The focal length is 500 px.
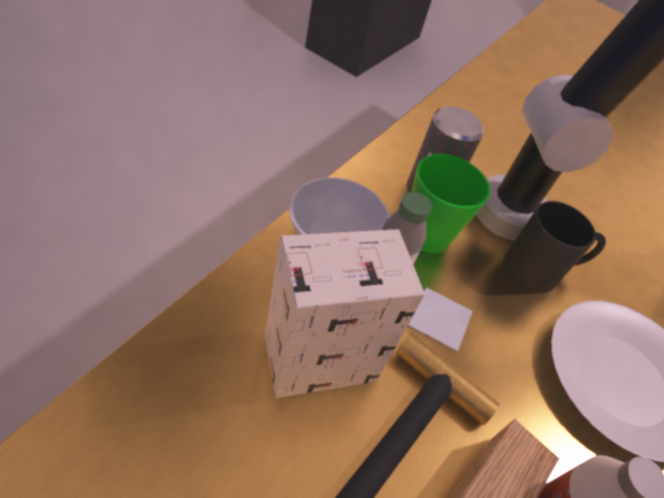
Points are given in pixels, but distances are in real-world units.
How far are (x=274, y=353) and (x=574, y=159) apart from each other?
1.310 feet

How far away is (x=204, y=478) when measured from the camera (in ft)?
1.36

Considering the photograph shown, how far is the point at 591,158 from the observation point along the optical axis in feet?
1.84

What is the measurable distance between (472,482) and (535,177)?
372 mm

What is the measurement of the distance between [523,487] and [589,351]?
22.9cm

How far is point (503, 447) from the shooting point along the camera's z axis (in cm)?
41.8

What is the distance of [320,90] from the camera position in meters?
2.09

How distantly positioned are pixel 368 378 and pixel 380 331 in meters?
0.09

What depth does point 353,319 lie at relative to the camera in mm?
384

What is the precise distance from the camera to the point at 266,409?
460mm

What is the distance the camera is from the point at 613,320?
58.7cm

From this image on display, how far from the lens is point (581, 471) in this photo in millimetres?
372

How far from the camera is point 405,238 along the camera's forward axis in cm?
48.8

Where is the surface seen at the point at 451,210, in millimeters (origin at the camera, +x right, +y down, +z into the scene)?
(132, -43, 544)

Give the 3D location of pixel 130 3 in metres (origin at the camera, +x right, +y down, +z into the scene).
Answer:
(-0.864, -1.057, 2.236)

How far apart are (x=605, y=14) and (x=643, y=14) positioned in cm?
102.1

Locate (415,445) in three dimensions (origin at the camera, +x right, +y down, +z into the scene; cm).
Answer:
(7.8, 18.3, 46.1)
